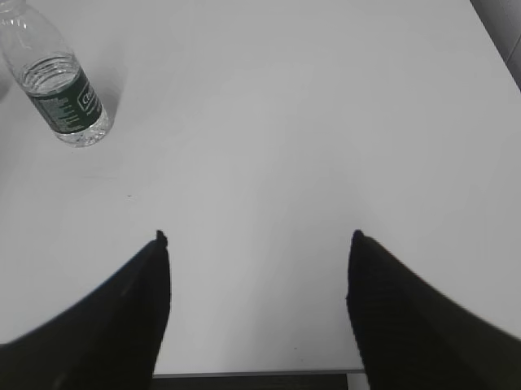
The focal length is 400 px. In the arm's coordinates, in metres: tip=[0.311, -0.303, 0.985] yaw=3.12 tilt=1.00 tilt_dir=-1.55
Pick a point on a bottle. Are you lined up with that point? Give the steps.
Bottle: pixel (61, 89)
Going straight down, the gripper lands at: (270, 370)
Gap right in the image ≈ -0.196 m
Gap up in the image ≈ 0.245 m
Image right, in the arm's axes = (cos(yaw), sin(yaw)) = (cos(3.12), sin(3.12)) = (-1.000, 0.022)
Image up, in the arm's axes = (-sin(yaw), cos(yaw)) = (-0.022, -1.000)
Move = gap right * image right + gap up * image up = -0.196 * (-1.000, 0.022) + 0.245 * (-0.022, -1.000) = (0.191, -0.249) m
New position = tip + move = (0.311, -0.303) + (0.191, -0.249) = (0.502, -0.552) m
Distance to move = sqrt(0.191^2 + (-0.249)^2) = 0.314 m
Lined up (within 0.02 m)? 0.314 >= 0.02, so no
